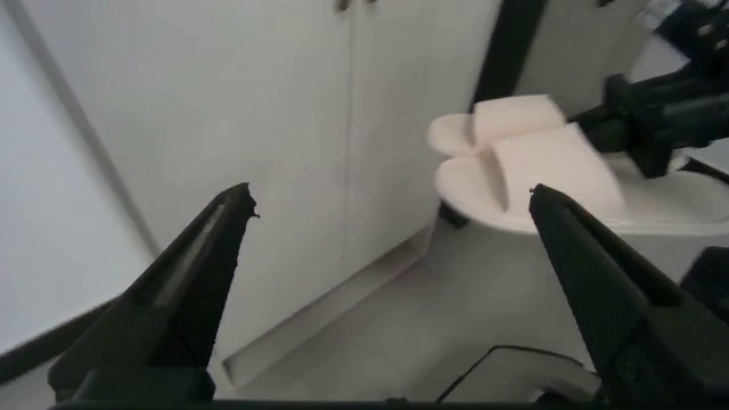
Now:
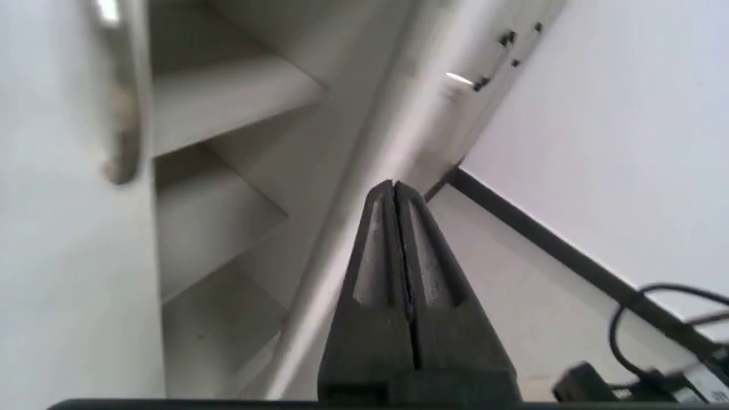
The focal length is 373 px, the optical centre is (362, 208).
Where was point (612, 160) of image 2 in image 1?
out of view
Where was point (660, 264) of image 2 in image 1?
out of view
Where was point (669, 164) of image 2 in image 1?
out of view
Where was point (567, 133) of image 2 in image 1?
out of view
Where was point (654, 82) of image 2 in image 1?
out of view
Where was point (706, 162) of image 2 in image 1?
out of view
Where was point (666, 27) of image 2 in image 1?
out of view
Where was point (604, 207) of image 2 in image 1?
out of view
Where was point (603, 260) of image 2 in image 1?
out of view
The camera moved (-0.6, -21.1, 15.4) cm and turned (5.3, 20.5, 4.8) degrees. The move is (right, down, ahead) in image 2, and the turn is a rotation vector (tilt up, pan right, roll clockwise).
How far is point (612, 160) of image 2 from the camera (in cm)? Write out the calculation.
In image 1: out of view, so can't triangulate
Estimated depth ≈ 97.2 cm
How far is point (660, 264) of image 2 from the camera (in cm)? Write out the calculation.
In image 1: out of view, so can't triangulate
Estimated depth ≈ 102.0 cm
